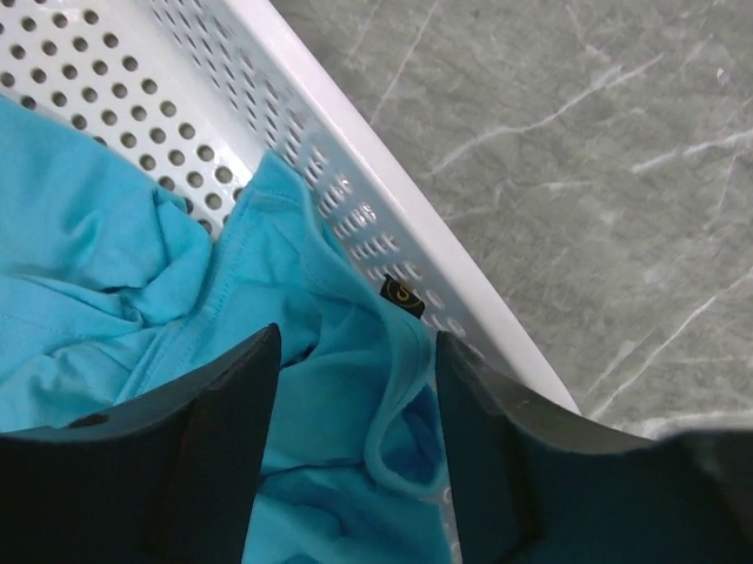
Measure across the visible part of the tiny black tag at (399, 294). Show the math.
Real span ≈ 1.6 cm
Edges: (382, 284), (424, 309)
Apparent span = √((424 − 382)² + (309 − 284)²) = 49 px
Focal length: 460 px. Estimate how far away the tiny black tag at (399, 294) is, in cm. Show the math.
Depth = focal length × real span / apparent span = 460 × 1.6 / 49 = 15.0 cm
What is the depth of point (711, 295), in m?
0.23
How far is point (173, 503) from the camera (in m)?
0.07
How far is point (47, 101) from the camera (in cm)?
18.9
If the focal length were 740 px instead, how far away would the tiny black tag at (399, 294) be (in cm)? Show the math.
Depth = focal length × real span / apparent span = 740 × 1.6 / 49 = 24.2 cm
